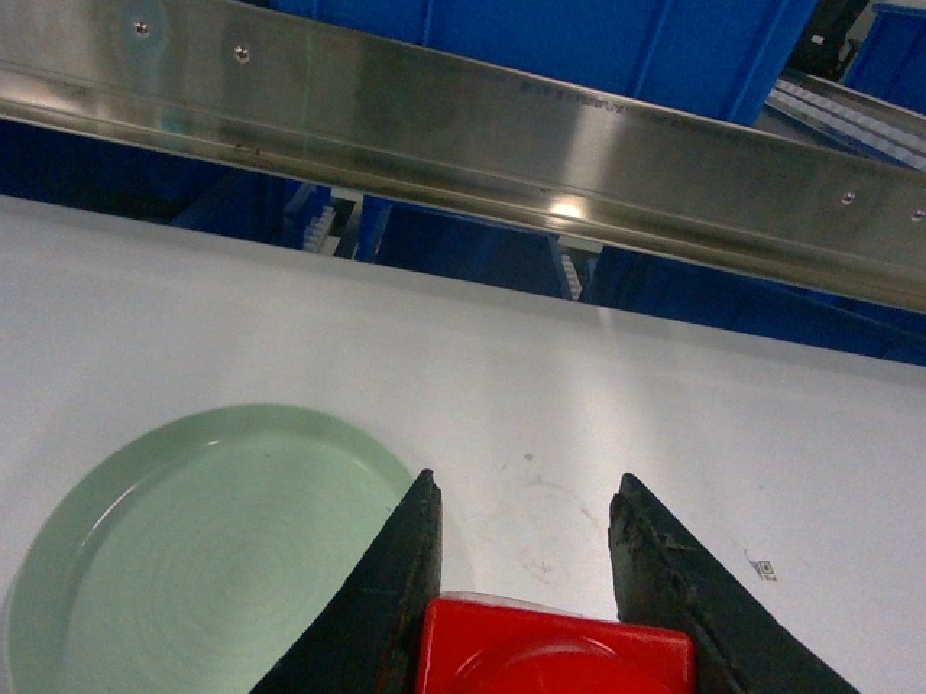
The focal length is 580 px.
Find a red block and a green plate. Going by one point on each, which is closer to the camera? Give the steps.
Red block: pixel (481, 649), depth ≈ 6.9 cm
Green plate: pixel (175, 574), depth ≈ 27.0 cm
Comparison: 6.9 < 27.0
Answer: red block
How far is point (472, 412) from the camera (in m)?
0.385
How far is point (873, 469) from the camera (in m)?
0.437
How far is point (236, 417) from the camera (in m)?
0.323
